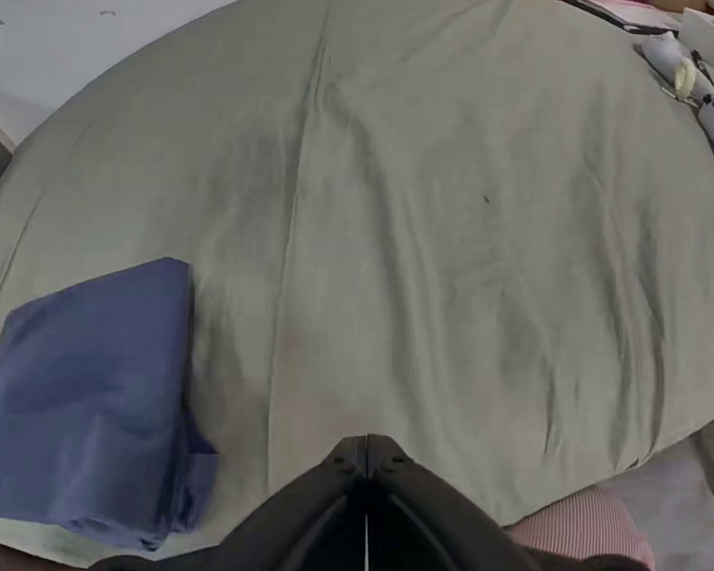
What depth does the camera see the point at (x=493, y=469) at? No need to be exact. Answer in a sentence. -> Seen from the camera, the point at (x=493, y=469) lies at a depth of 6 inches.
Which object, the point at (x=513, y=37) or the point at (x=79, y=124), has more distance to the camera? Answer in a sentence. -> Looking at the point at (x=513, y=37) and the point at (x=79, y=124), the one further back is the point at (x=79, y=124).
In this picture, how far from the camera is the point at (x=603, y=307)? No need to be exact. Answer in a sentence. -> Along the camera's viewing axis, the point at (x=603, y=307) is 7 inches out.
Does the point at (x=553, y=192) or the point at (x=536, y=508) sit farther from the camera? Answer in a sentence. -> Comparing the point at (x=553, y=192) with the point at (x=536, y=508), the object at greater depth is the point at (x=553, y=192).
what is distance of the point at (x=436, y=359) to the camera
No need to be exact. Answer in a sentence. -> From the lens, the point at (x=436, y=359) is about 7 inches away.
